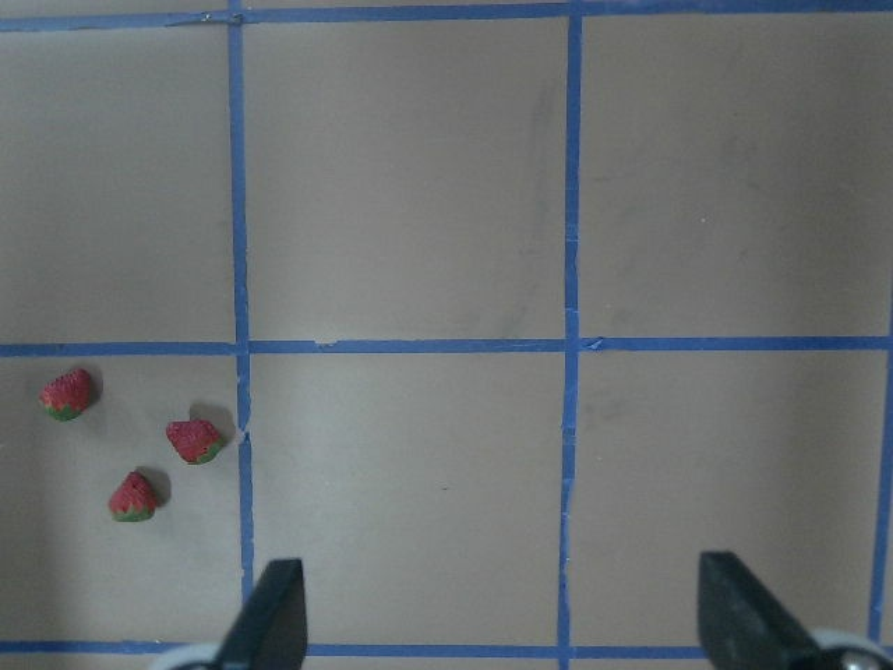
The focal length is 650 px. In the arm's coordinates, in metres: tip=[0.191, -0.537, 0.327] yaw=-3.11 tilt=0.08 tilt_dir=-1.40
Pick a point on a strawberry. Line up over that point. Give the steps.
Strawberry: at (66, 394)
Spot straight below the gripper: (475, 405)
Offset right in the picture ≈ -0.295 m
Offset up in the picture ≈ 0.015 m
Picture right, in the arm's axes = (cos(yaw), sin(yaw)) = (cos(-3.11), sin(-3.11)) = (-1.000, -0.032)
Picture up, in the arm's axes = (-sin(yaw), cos(yaw)) = (0.032, -1.000)
Move = offset right * picture right + offset up * picture up = -0.295 * (-1.000, -0.032) + 0.015 * (0.032, -1.000) = (0.295, -0.006) m
New position = tip + move = (0.191, -0.537) + (0.295, -0.006) = (0.486, -0.543) m
Length of the move = sqrt(0.295^2 + (-0.006)^2) = 0.295 m
Lined up to begin with (within 0.02 m)? 0.295 >= 0.02, so no
